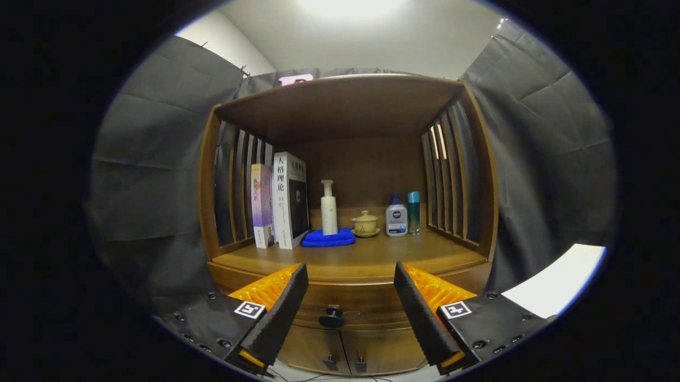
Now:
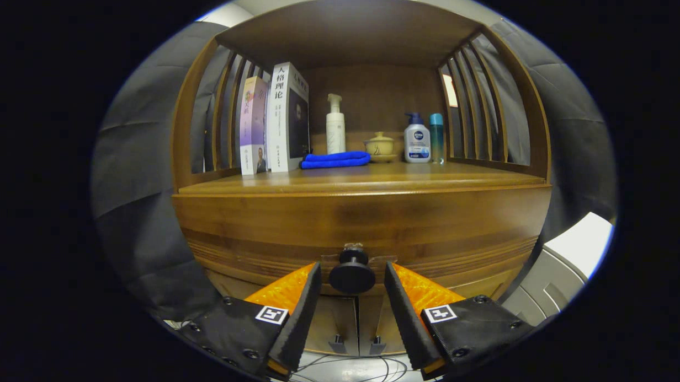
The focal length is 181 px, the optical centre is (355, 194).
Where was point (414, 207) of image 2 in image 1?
[370, 292]
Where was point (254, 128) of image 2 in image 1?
[263, 212]
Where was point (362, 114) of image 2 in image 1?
[352, 190]
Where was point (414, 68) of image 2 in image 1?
[398, 139]
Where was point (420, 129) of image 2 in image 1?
[398, 209]
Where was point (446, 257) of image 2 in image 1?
[397, 317]
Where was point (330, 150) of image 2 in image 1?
[324, 229]
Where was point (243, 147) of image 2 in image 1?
[256, 227]
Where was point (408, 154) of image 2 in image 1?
[388, 230]
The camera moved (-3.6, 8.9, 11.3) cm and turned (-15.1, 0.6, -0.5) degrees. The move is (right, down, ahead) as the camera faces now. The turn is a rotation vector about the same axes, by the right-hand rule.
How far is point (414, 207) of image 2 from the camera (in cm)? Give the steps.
Same point in image 1: (370, 292)
Lens distortion: too large to triangulate
Depth by eye ≈ 16.0 cm
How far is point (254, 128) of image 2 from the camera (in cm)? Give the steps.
Same point in image 1: (263, 212)
Lens distortion: too large to triangulate
Depth by eye ≈ 28.6 cm
